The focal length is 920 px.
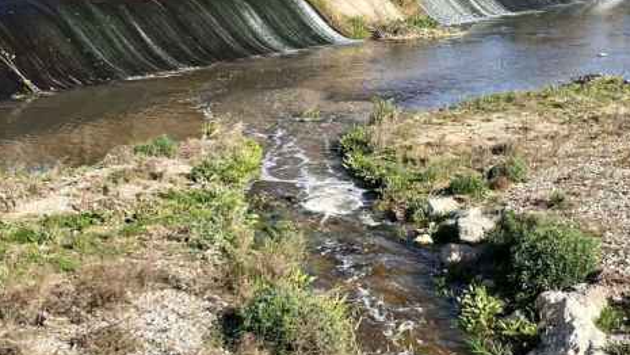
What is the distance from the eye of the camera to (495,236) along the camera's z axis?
1131 centimetres

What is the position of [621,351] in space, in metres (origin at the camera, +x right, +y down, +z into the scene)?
(3.05, 1.74, 8.82)

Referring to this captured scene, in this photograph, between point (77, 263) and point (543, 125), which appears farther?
point (543, 125)

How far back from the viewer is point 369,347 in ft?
30.7

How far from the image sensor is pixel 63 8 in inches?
893

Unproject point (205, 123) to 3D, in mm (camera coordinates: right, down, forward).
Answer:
(-2030, -1001, 17731)

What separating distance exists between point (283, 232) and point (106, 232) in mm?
2164

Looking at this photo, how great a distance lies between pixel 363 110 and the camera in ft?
62.4

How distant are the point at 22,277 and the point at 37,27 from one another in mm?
13061

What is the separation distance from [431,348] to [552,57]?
17607 mm

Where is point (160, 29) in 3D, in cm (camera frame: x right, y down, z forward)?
(-377, -367, 2359)

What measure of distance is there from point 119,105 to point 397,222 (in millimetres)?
8637

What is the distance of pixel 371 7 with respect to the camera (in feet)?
95.9

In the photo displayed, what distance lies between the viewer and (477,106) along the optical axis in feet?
62.5

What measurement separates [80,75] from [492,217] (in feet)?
39.6

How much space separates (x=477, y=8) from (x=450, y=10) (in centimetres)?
156

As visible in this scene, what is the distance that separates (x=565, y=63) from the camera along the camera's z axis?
2449cm

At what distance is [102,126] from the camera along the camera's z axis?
1771cm

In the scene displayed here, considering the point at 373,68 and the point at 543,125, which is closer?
the point at 543,125

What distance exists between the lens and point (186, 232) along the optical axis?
1173cm

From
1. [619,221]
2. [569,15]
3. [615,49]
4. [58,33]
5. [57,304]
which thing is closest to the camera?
[57,304]

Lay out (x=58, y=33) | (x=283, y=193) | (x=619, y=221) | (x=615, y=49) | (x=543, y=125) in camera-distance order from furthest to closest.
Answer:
1. (x=615, y=49)
2. (x=58, y=33)
3. (x=543, y=125)
4. (x=283, y=193)
5. (x=619, y=221)
